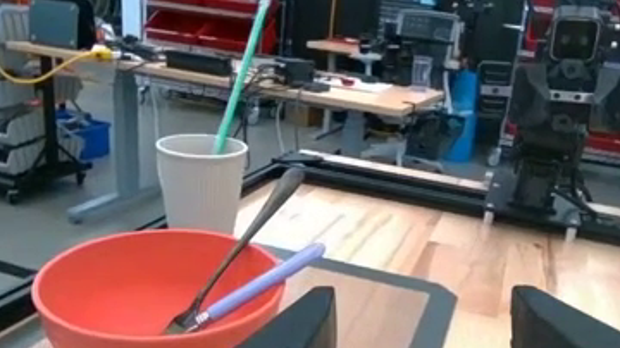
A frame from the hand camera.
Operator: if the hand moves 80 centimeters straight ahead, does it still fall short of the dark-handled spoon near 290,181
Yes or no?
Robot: no
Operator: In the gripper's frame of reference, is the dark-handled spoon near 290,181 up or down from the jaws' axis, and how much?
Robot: down: 6.8 centimeters
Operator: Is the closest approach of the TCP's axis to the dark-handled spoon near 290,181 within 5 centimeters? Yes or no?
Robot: no
